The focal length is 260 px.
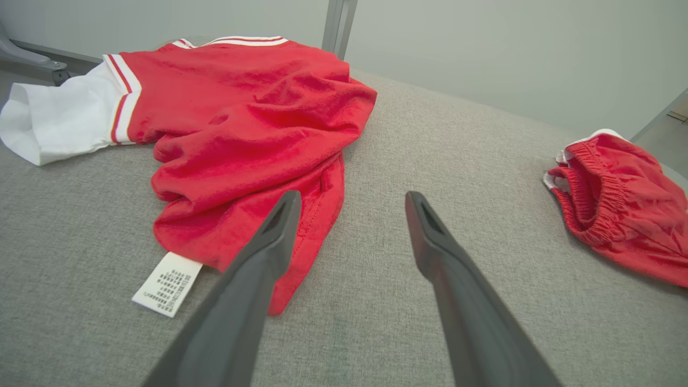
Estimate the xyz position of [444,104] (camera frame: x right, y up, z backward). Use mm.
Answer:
(145, 116, -375)

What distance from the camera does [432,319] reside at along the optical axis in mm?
169

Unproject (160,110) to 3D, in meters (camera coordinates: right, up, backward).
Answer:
(-0.150, 0.062, -0.212)

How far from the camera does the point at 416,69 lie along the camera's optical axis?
67.5 centimetres

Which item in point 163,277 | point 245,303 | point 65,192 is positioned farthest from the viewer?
point 65,192

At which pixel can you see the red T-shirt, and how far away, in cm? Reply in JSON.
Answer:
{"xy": [242, 135], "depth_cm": 18.0}

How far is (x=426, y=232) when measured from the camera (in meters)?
0.080

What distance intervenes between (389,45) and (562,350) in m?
0.657

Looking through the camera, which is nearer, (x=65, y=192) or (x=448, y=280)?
(x=448, y=280)

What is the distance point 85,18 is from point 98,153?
0.747 meters

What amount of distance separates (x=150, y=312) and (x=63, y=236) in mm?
79

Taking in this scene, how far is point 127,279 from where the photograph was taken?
0.149m

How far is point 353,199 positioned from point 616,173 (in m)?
0.261

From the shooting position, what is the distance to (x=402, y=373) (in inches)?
5.95

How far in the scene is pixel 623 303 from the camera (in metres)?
0.205

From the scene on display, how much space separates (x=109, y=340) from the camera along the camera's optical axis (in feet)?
0.434

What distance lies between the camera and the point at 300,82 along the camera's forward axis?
210mm

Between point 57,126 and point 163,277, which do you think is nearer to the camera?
point 163,277
